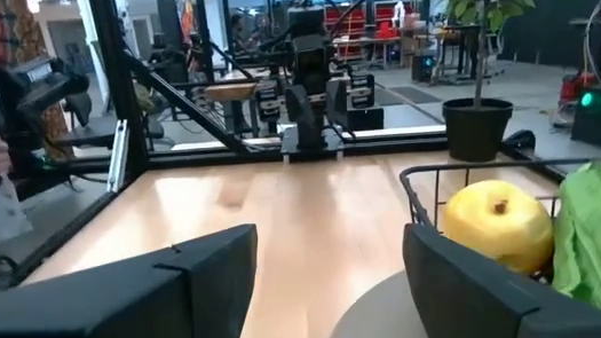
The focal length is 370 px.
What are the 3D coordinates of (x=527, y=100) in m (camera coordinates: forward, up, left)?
(3.986, 0.730, -2.413)

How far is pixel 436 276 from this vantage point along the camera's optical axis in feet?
0.296

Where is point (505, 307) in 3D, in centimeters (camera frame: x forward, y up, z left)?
(6.8, -2.6, -3.8)

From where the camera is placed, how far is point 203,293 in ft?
0.207

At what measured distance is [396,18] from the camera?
473.1 cm

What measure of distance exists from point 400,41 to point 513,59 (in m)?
1.495

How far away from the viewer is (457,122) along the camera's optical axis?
2.191 ft

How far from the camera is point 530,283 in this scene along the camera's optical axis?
0.247 ft

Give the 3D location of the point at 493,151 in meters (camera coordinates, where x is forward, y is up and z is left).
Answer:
(0.672, 0.031, -0.348)

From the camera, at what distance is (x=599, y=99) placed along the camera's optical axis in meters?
2.821

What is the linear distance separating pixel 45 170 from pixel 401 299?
0.807 meters

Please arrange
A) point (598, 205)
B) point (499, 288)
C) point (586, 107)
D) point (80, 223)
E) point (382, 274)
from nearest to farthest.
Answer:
1. point (499, 288)
2. point (598, 205)
3. point (382, 274)
4. point (80, 223)
5. point (586, 107)

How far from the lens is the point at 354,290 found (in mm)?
375

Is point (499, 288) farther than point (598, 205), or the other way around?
point (598, 205)

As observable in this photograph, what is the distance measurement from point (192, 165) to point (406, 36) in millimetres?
4614

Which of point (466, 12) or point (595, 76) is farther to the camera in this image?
point (595, 76)

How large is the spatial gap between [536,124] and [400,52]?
200.0cm

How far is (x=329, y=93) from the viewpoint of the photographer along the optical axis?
581mm

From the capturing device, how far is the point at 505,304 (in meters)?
0.068

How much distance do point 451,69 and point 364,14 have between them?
131.2 cm

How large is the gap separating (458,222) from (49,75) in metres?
0.944

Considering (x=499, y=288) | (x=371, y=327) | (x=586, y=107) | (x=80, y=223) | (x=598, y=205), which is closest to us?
(x=499, y=288)

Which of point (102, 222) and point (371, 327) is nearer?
point (371, 327)
